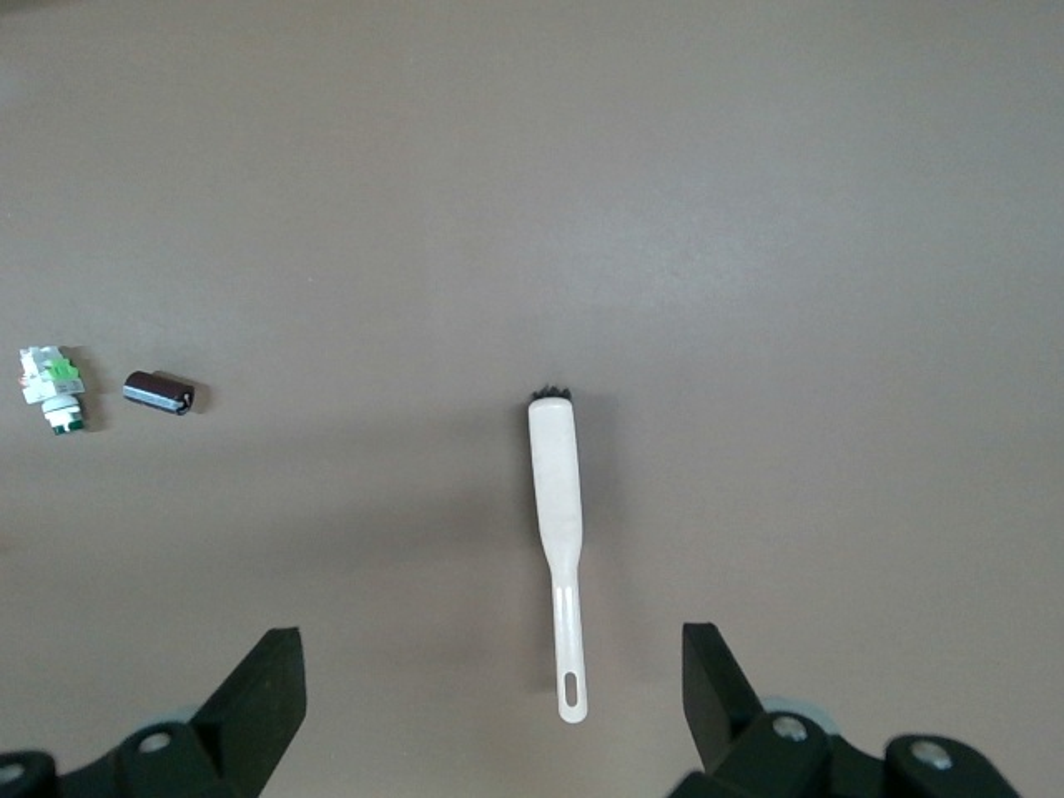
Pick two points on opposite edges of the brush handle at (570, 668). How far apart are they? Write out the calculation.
Actual size ≈ 12.5 cm
Endpoints: (565, 579), (573, 722)
Size in the image = sqrt((573 - 565)^2 + (722 - 579)^2) = 143 px
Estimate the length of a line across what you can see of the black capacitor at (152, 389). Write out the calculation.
Actual size ≈ 6.5 cm
Endpoints: (124, 381), (191, 401)
Size in the image = sqrt((191 - 124)^2 + (401 - 381)^2) = 70 px
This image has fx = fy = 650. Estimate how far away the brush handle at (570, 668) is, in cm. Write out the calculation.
Distance from the camera = focal length * actual size / size in the image = 650 * 12.5 / 143 = 56.8 cm
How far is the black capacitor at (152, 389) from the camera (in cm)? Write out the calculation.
Distance from the camera = focal length * actual size / size in the image = 650 * 6.5 / 70 = 60.4 cm
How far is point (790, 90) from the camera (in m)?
0.552
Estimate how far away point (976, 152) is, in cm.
55.0
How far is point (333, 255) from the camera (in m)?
0.591
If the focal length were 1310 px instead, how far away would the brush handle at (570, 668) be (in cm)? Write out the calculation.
Distance from the camera = focal length * actual size / size in the image = 1310 * 12.5 / 143 = 114.5 cm
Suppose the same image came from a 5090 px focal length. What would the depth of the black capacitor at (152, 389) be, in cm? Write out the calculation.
Distance from the camera = focal length * actual size / size in the image = 5090 * 6.5 / 70 = 472.6 cm
